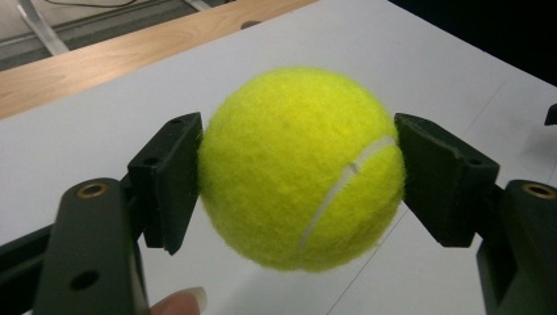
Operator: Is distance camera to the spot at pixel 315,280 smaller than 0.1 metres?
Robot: Nope
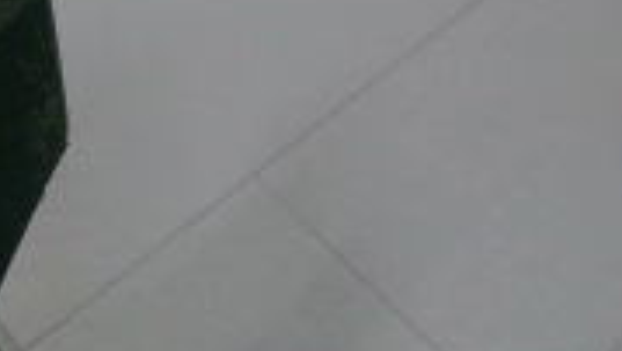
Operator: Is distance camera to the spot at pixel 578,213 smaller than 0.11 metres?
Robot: Nope
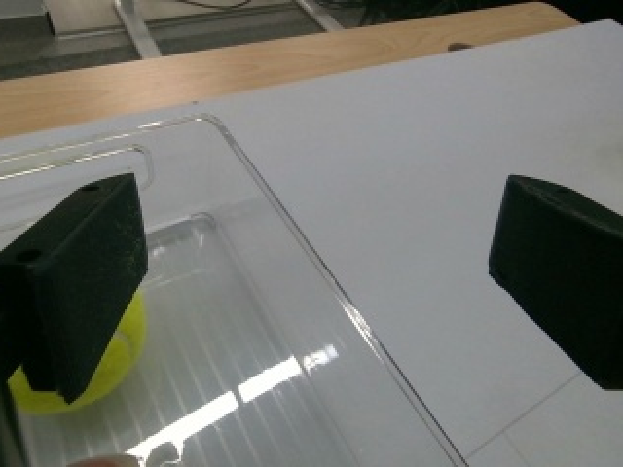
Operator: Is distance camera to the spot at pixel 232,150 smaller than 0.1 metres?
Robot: Nope
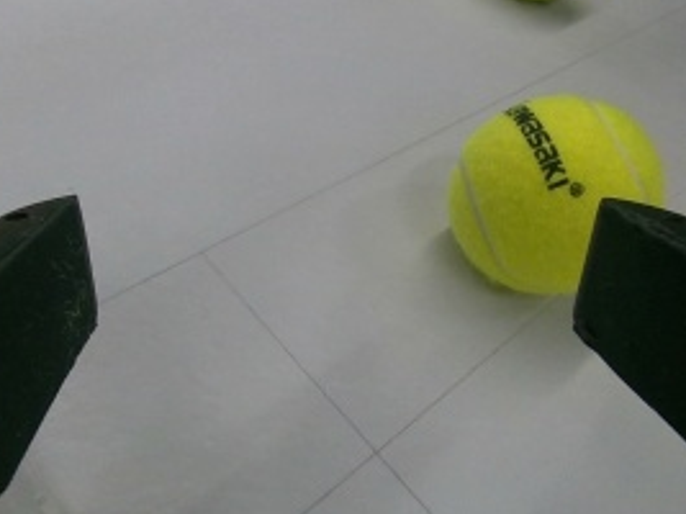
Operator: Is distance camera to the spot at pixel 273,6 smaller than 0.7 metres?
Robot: Yep
